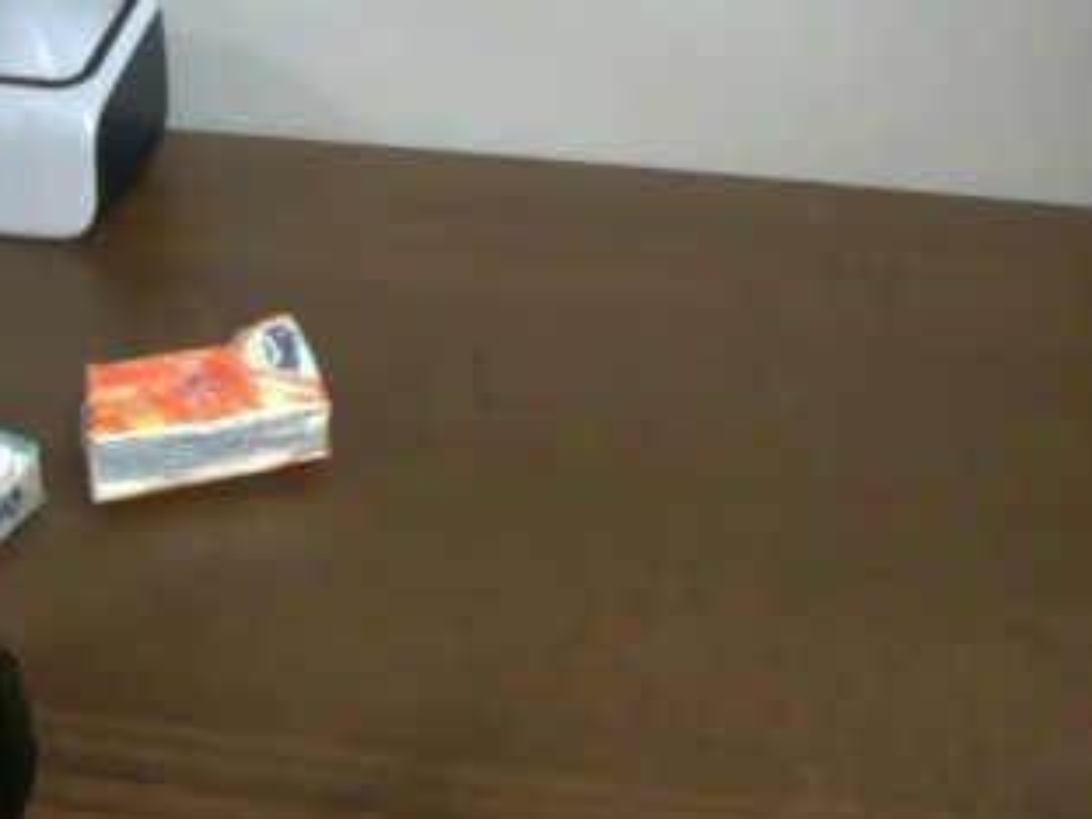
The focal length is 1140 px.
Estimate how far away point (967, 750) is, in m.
0.303
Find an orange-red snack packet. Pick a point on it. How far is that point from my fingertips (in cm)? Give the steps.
Where the fingertips would meet: pixel (572, 707), depth ≈ 9.5 cm
Orange-red snack packet: pixel (208, 414), depth ≈ 35.6 cm
Forward = object depth − fingertip depth = 35.6 − 9.5 = 26.1 cm
Right of the fingertips ≈ -11.5 cm
Down from the fingertips ≈ 0.4 cm
Distance = √(forward² + right² + down²) = √(26.1² + (-11.5)² + 0.4²) = 28.5 cm
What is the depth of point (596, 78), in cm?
61.5
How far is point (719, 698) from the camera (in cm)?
31.2
